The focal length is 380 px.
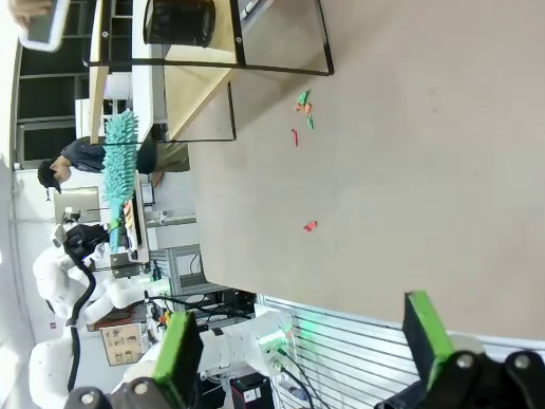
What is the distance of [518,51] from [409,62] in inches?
5.93

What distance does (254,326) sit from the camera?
1072 mm

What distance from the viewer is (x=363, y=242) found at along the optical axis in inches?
21.45

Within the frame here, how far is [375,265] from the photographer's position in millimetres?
527

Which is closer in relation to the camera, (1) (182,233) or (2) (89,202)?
(1) (182,233)

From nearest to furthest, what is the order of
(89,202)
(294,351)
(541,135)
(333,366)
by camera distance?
1. (541,135)
2. (333,366)
3. (294,351)
4. (89,202)

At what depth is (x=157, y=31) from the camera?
0.521 m

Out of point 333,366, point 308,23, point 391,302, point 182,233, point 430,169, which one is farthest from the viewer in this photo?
point 182,233

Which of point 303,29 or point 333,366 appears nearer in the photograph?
point 303,29

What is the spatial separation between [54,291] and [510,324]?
1.094m

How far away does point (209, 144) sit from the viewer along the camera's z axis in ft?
3.540

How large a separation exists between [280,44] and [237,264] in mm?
558

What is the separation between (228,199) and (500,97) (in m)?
0.747

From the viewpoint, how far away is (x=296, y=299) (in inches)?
28.83

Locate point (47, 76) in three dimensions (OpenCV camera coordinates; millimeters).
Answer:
(-3440, -1895, 4843)

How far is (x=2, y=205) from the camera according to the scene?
4.238m

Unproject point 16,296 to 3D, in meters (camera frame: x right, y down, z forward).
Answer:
(-3.668, 1.328, 4.478)

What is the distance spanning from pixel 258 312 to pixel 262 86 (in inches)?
29.71

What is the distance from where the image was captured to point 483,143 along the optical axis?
13.97 inches

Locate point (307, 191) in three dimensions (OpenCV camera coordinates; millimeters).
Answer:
(61, -22, 660)

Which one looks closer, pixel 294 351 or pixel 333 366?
pixel 333 366

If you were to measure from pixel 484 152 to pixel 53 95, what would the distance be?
5.986 meters

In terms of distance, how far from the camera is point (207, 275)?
48.47 inches
